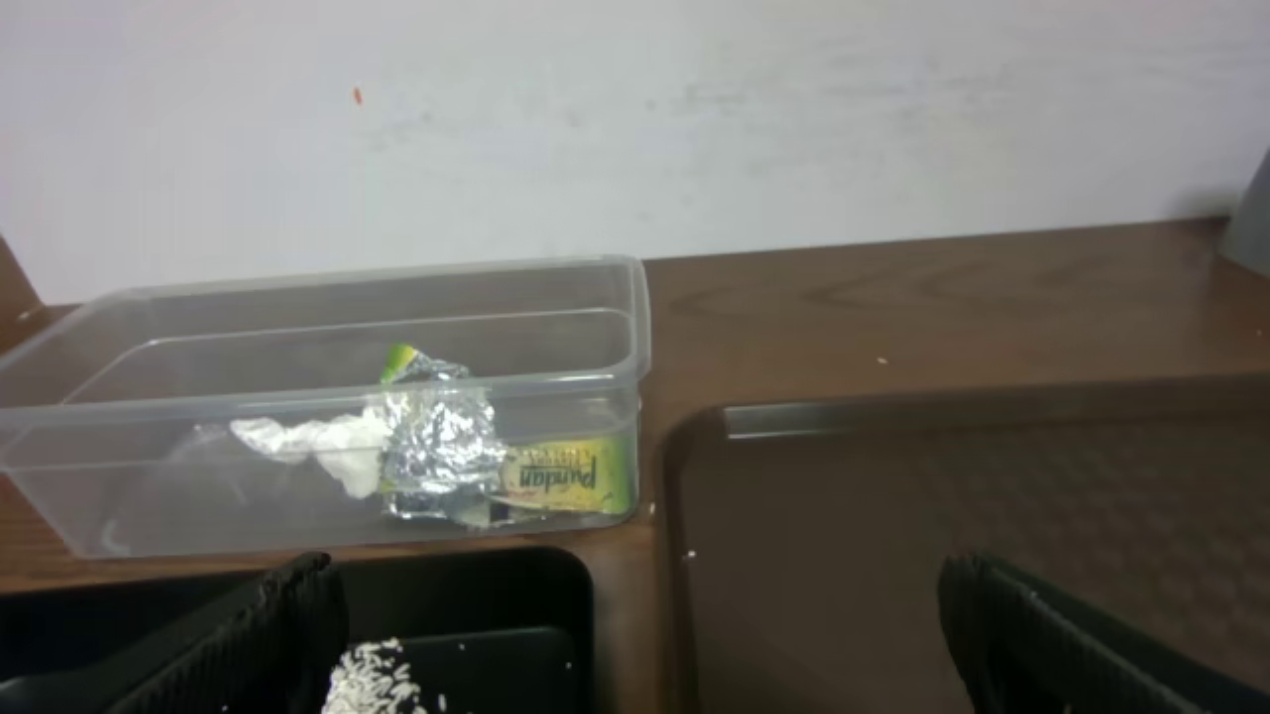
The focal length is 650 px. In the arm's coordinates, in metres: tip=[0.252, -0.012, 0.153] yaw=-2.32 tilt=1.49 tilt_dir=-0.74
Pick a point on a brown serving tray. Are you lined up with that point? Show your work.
Brown serving tray: at (1096, 478)
Going straight down, the gripper lands: below the picture
Offset right in the picture ≈ 0.232 m
Offset up in the picture ≈ 0.191 m
Picture right, in the arm's axes = (cos(yaw), sin(yaw)) = (cos(-2.32), sin(-2.32)) = (-0.681, -0.732)
Picture up, in the arm's axes = (-sin(yaw), cos(yaw)) = (0.732, -0.681)
Move = offset right × picture right + offset up × picture up = 0.232 × (-0.681, -0.732) + 0.191 × (0.732, -0.681) = (-0.018, -0.300) m
New position = tip + move = (0.252, -0.012) + (-0.018, -0.300) = (0.234, -0.312) m
Distance to move = √((-0.018)² + (-0.300)²) = 0.301 m
Lined up (within 0.02 m)? 0.301 ≥ 0.02, so no
